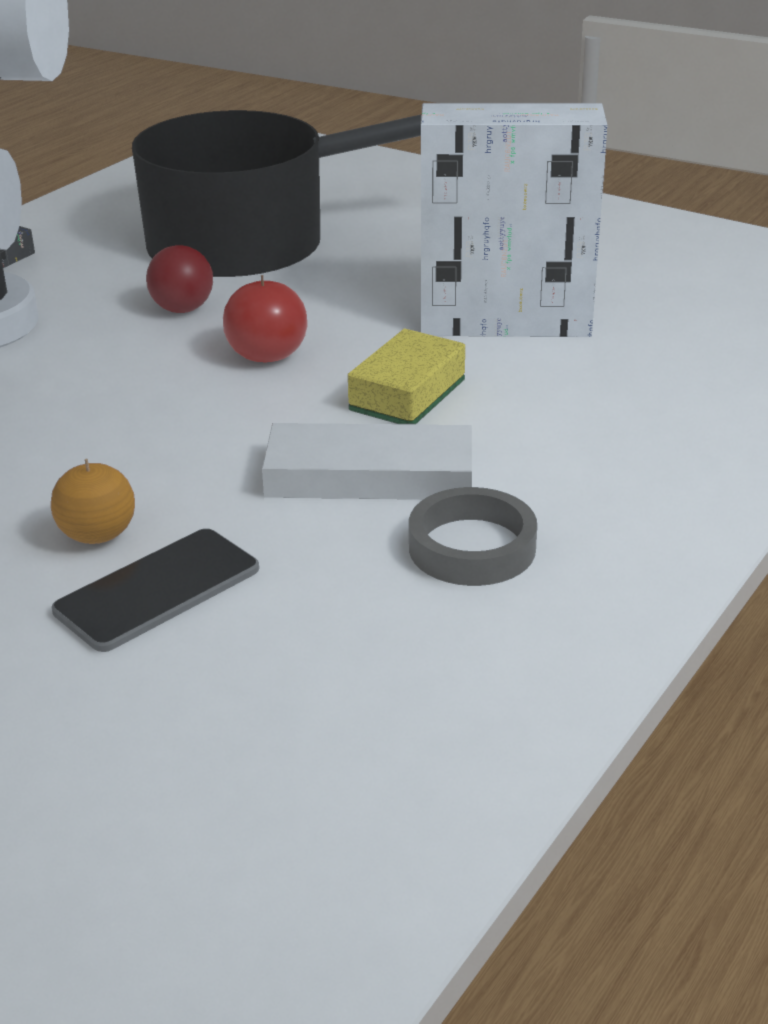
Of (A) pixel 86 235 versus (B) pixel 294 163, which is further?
(A) pixel 86 235

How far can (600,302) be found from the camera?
4.711ft

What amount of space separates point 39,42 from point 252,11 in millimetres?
4057

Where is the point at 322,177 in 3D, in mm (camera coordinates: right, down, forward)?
(-75, -411, 1740)

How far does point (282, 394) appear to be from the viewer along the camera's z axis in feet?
4.223

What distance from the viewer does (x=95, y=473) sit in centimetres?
107.0

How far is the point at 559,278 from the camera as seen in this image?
1.339 meters

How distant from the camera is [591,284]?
134.0 cm

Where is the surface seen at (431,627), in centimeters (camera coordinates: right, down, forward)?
(3.4, 8.2, 100.3)

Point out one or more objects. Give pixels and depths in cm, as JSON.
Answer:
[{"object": "box", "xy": [510, 218], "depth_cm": 130.8}, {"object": "phone", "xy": [154, 589], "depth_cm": 103.1}]

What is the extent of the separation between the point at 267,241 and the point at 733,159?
1208 millimetres

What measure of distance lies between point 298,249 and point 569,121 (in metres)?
0.371

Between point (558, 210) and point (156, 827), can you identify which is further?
point (558, 210)

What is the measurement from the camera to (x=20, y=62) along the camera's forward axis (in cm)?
107.7

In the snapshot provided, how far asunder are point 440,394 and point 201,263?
0.990 feet

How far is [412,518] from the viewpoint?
3.525ft

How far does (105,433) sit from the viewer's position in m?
1.234

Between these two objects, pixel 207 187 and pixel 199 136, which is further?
pixel 199 136
